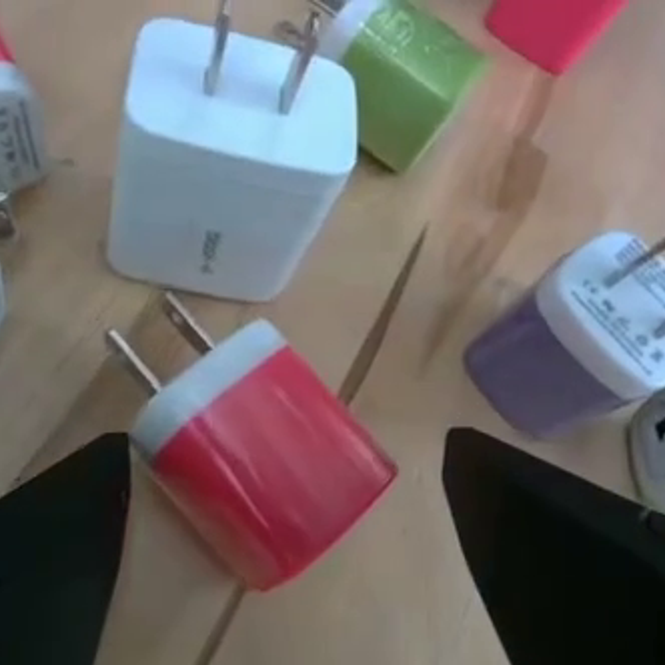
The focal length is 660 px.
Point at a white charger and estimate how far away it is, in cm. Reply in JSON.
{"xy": [229, 165], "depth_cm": 10.8}
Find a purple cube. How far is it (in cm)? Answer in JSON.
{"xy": [595, 331], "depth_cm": 11.8}
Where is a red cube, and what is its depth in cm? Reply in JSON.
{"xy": [259, 461], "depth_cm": 10.1}
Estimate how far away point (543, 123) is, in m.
0.19
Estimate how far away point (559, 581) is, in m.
0.08
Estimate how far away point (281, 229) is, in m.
0.12
